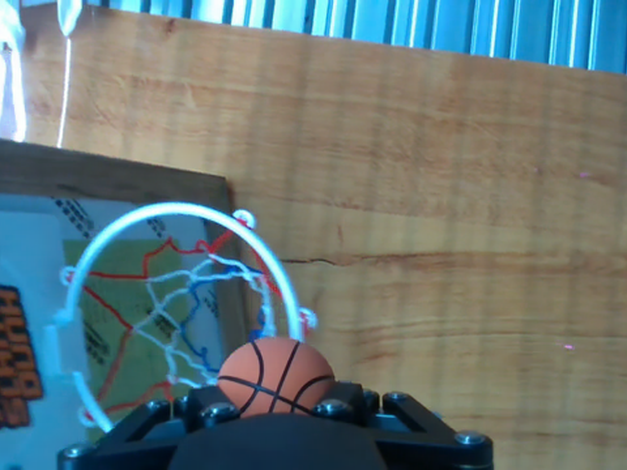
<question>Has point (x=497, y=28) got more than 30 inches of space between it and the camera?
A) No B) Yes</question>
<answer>A) No</answer>
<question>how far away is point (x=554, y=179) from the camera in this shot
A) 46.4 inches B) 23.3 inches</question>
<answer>B) 23.3 inches</answer>
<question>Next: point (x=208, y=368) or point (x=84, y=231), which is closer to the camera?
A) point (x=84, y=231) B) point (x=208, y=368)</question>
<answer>A) point (x=84, y=231)</answer>
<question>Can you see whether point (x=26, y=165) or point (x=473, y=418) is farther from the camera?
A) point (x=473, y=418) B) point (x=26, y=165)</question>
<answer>A) point (x=473, y=418)</answer>
